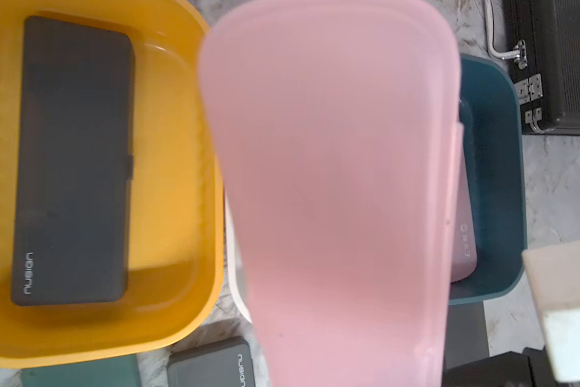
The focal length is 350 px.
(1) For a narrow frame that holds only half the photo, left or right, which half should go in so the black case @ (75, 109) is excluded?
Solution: right
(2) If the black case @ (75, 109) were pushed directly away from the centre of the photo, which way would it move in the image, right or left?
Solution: left
